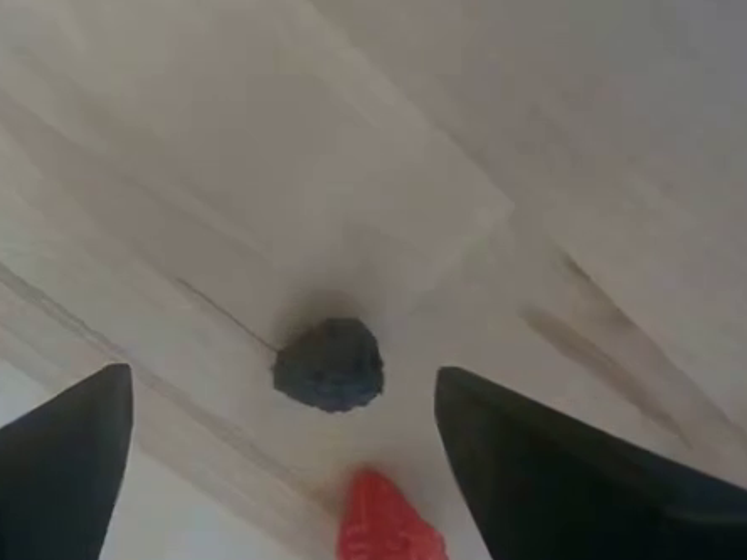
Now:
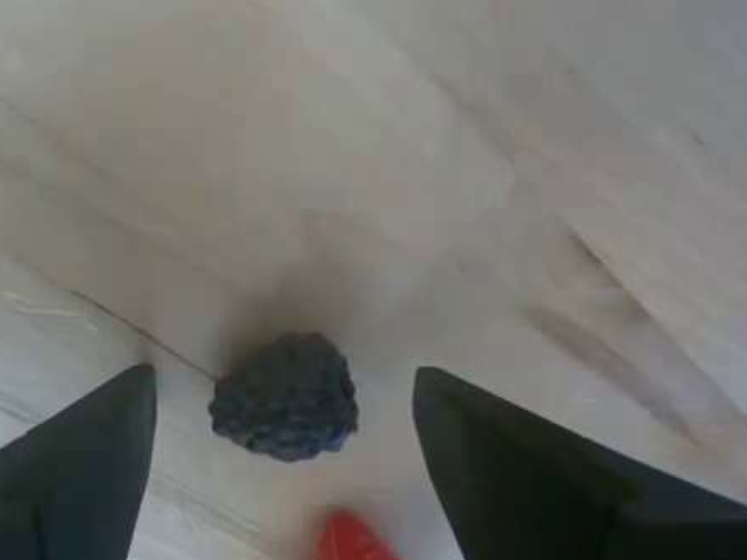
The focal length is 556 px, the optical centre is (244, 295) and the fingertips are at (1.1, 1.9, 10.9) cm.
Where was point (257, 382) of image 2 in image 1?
[306, 352]
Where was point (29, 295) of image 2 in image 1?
[146, 279]
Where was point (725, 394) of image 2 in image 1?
[708, 396]
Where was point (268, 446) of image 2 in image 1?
[313, 399]
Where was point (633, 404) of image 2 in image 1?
[623, 399]
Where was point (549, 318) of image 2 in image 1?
[544, 321]
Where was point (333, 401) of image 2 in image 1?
[365, 368]
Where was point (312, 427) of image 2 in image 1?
[346, 383]
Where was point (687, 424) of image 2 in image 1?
[673, 420]
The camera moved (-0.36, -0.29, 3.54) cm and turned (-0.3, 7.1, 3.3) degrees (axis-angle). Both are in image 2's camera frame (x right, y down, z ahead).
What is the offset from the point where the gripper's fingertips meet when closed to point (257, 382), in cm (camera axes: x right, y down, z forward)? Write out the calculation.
Match in image 1: (306, 352)
Lens distortion: small
Corrected for the turn = (306, 352) rotated by (0.3, -7.1, -3.3) degrees = (240, 347)
Parallax in y = 347 − 382 = -35 px
Pixels from centre = 347 − 295 = 52 px
Depth = (focal length × move down − pixels from centre × move ahead) / parallax = (556 × (-0.29) − 52 × 3.54) / (-35) = (-161.24 − 184.08) / (-35) = -345.32 / (-35) = 9.9 cm
Right of the camera = (x − centre x) × depth / focal length = (257 − 244) × 9.9 / 556 = 0.2 cm
Down from the camera = (y − centre y) × depth / focal length = (382 − 295) × 9.9 / 556 = 1.5 cm
From the fingertips = (right, down, depth) − fingertips = (0.2, 1.5, 9.9) − (1.1, 1.9, 10.9) = (-0.9, -0.4, -1.0) cm
Between the fingers? yes
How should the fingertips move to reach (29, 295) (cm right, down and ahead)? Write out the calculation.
Match in image 1: (146, 279)
Lens distortion: small
Corrected for the turn = (146, 279) rotated by (0.3, -7.1, -3.3) degrees = (72, 283)
Parallax in x = 72 − 29 = 43 px
Pixels from centre = 72 − 244 = -172 px
Depth = (focal length × move right − pixels from centre × move ahead) / parallax = (556 × (-0.36) − (-172) × 3.54) / 43 = (-200.16 − (-608.88)) / 43 = 408.72 / 43 = 9.5 cm
Right of the camera = (x − centre x) × depth / focal length = (29 − 244) × 9.5 / 556 = -3.7 cm
Down from the camera = (y − centre y) × depth / focal length = (295 − 295) × 9.5 / 556 = 0.0 cm
From the fingertips = (right, down, depth) − fingertips = (-3.7, 0.0, 9.5) − (1.1, 1.9, 10.9) = (-4.8, -1.9, -1.4) cm
Between the fingers? no
